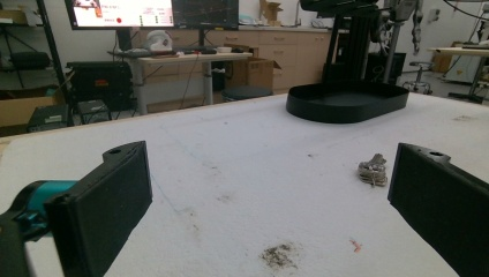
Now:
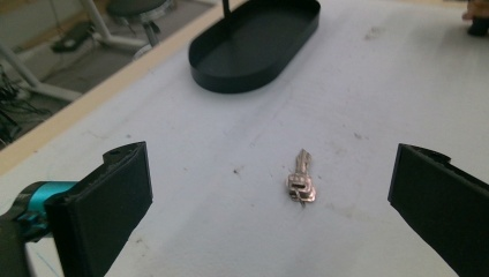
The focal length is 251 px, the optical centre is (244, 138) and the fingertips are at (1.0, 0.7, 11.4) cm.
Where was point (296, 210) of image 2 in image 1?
[365, 187]
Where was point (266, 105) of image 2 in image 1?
[347, 132]
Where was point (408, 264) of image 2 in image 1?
out of view
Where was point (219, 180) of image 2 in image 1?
[294, 156]
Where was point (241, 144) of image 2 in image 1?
[318, 144]
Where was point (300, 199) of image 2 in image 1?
[371, 180]
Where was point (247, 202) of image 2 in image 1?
[316, 172]
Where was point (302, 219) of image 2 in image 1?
[370, 194]
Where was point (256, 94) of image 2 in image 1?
[338, 125]
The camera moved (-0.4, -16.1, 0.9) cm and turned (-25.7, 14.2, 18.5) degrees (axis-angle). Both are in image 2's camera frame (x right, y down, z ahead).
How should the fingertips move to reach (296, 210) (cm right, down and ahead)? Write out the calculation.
In image 1: (365, 187)
Lens distortion: small
Corrected for the turn = (365, 187) rotated by (25.7, -14.2, -18.5) degrees = (290, 44)
Disparity in y = 44 - 210 = -166 px
Pixels from centre = 44 - 138 = -94 px
Depth = (focal length · move down - pixels from centre · move ahead) / disparity = (251 · (-16.1) - (-94) · 0.9) / (-166) = (-4041.1 - (-84.6)) / (-166) = -3956.5 / (-166) = 23.8 cm
Right of the camera = (x - centre x) · depth / focal length = (296 - 244) · 23.8 / 251 = 4.9 cm
Down from the camera = (y - centre y) · depth / focal length = (210 - 138) · 23.8 / 251 = 6.8 cm
From the fingertips = (right, down, depth) - fingertips = (4.9, 6.8, 23.8) - (1.0, 0.7, 11.4) = (3.9, 6.1, 12.4) cm
Between the fingers? no
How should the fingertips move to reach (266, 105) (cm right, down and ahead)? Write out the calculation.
In image 1: (347, 132)
Lens distortion: small
Corrected for the turn = (347, 132) rotated by (25.7, -14.2, -18.5) degrees = (262, -11)
Disparity in y = -11 - 105 = -116 px
Pixels from centre = -11 - 138 = -149 px
Depth = (focal length · move down - pixels from centre · move ahead) / disparity = (251 · (-16.1) - (-149) · 0.9) / (-116) = (-4041.1 - (-134.1)) / (-116) = -3907 / (-116) = 33.7 cm
Right of the camera = (x - centre x) · depth / focal length = (266 - 244) · 33.7 / 251 = 3.0 cm
Down from the camera = (y - centre y) · depth / focal length = (105 - 138) · 33.7 / 251 = -4.4 cm
From the fingertips = (right, down, depth) - fingertips = (3.0, -4.4, 33.7) - (1.0, 0.7, 11.4) = (2.0, -5.1, 22.3) cm
Between the fingers? no
